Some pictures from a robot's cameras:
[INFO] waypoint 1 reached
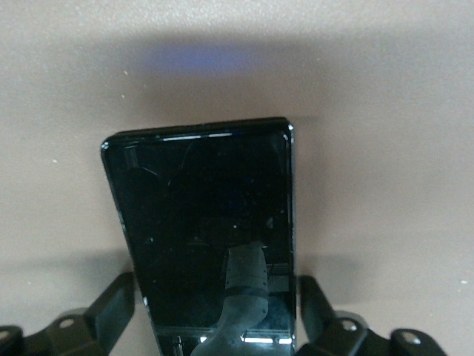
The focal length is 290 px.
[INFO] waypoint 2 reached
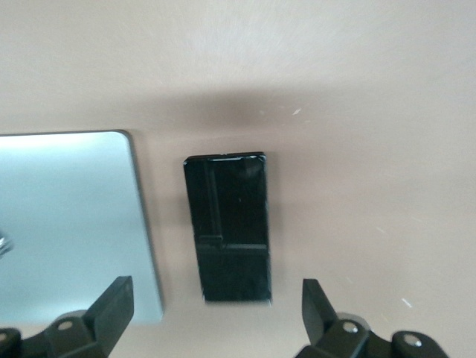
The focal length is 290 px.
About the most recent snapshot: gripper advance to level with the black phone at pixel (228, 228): 0.10 m.
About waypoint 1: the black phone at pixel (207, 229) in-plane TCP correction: Left 0.00 m, up 0.04 m.
